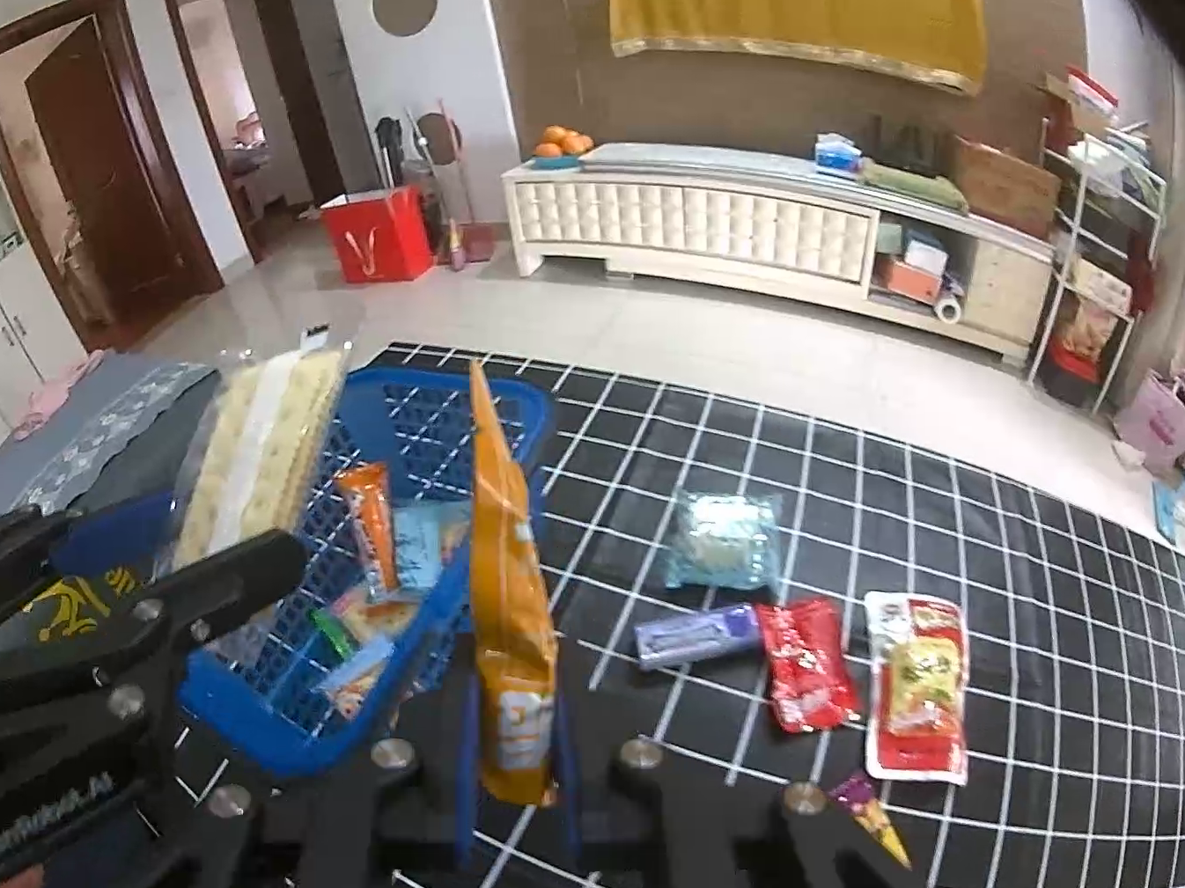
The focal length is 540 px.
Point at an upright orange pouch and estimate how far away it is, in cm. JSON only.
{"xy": [508, 601], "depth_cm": 10.4}
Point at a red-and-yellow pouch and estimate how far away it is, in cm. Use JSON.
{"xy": [917, 689], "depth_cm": 25.4}
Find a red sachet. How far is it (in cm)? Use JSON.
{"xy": [807, 663], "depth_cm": 29.6}
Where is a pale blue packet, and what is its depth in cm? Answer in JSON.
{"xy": [724, 539], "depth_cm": 34.1}
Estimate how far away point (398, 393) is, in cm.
37.9
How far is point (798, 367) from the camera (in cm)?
119.7
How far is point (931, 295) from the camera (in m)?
1.11
